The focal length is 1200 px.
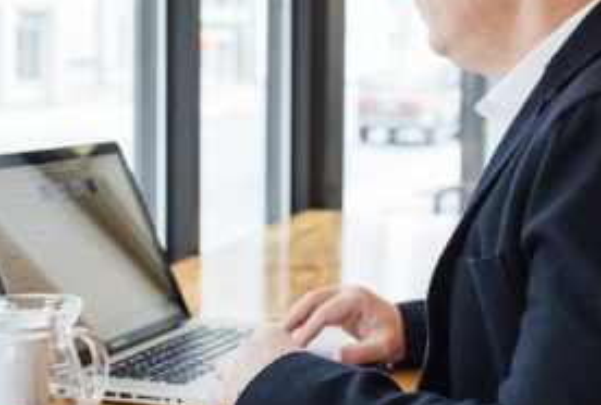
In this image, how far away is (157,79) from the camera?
2346 millimetres

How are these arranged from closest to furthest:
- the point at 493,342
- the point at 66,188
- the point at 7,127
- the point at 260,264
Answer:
the point at 493,342 → the point at 66,188 → the point at 7,127 → the point at 260,264

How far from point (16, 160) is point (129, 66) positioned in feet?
2.97

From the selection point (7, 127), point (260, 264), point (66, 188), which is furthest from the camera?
point (260, 264)

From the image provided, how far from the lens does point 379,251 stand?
8.35ft

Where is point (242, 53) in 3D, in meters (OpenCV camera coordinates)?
(-0.14, -0.36, 2.85)

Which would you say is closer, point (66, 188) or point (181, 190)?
point (66, 188)

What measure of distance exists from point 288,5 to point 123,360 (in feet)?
5.82

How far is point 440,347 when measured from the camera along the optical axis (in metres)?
1.17

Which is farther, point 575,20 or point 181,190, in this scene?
point 181,190

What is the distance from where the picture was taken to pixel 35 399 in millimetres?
1095

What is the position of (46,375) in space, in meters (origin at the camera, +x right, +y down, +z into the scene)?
(-0.23, 0.16, 1.10)

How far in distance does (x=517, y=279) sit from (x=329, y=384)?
0.20 meters

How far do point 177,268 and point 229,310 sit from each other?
16.5 inches

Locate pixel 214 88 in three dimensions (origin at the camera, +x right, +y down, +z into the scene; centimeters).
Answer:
(-19, -25, 263)

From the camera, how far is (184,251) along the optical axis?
2.40 meters

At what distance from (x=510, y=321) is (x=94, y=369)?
40cm

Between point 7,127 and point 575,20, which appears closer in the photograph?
point 575,20

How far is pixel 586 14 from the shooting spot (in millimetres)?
1112

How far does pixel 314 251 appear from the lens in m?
2.52

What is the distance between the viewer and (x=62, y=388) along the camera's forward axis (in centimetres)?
111

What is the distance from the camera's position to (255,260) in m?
2.38

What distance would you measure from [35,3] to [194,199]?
0.61m
